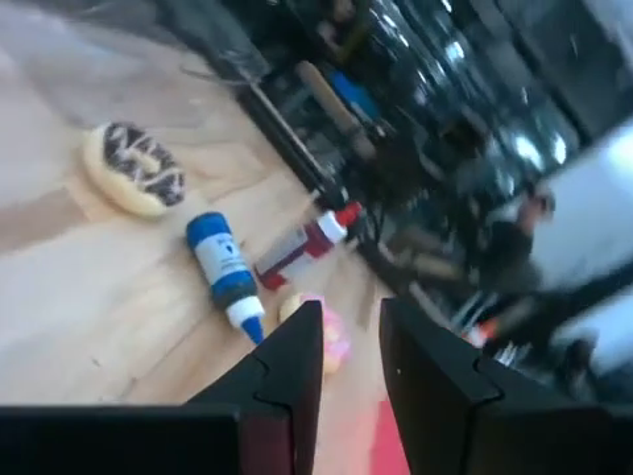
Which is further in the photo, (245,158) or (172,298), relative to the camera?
(245,158)

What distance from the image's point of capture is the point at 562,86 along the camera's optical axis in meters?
2.861

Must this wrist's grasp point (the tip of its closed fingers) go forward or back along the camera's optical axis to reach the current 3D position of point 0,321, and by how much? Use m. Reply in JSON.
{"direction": "forward", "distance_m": 0.096}

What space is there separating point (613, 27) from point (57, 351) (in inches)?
141.71

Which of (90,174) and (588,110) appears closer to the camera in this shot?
(90,174)

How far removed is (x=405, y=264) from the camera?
79.5 centimetres

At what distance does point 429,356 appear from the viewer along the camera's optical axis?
2.88 inches

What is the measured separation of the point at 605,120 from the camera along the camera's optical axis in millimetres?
2804

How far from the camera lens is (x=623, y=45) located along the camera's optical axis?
2.758 metres

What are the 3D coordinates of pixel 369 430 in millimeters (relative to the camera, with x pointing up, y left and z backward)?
(-190, -53, -417)

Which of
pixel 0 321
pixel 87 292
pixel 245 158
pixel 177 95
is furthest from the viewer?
pixel 245 158

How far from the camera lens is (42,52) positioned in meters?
0.363

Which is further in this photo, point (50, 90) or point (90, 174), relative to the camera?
point (50, 90)

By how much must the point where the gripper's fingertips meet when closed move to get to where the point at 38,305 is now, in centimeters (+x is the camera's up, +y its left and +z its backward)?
(-1.6, 15.8, -11.7)

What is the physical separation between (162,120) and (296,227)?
218mm

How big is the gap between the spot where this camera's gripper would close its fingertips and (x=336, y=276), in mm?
498

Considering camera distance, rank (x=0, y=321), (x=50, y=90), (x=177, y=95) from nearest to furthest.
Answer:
(x=0, y=321), (x=50, y=90), (x=177, y=95)

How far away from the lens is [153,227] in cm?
34.2

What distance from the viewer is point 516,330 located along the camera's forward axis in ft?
2.471

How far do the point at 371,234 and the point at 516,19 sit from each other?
289.3 cm

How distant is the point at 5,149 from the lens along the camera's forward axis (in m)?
0.269

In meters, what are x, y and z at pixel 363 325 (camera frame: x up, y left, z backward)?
(-0.118, -0.063, -0.572)

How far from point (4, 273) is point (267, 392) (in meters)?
0.225

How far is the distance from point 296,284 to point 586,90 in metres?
3.148

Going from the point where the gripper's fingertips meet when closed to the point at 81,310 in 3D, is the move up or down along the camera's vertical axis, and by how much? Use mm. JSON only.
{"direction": "down", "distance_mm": 22}

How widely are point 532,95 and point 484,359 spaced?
3.320 metres

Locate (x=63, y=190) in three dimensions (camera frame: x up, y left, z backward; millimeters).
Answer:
(32, 171, -288)
